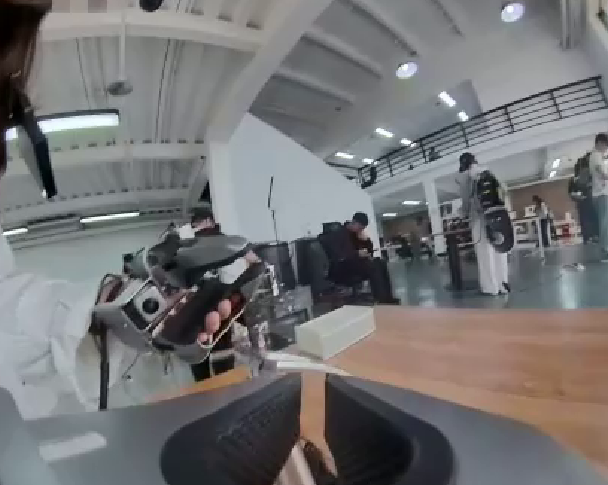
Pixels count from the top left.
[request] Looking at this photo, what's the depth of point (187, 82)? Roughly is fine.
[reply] Close to 1.9 m.
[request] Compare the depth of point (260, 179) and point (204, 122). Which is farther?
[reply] Point (260, 179) is the more distant one.
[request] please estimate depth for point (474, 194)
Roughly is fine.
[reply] About 1.9 m.
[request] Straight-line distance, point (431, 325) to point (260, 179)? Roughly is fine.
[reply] Roughly 3.4 m in a straight line.
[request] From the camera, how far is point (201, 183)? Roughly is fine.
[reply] I'd say 3.9 m.
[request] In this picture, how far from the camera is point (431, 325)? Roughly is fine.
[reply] Approximately 0.7 m.
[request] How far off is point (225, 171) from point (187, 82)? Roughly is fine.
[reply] I get 1.2 m.
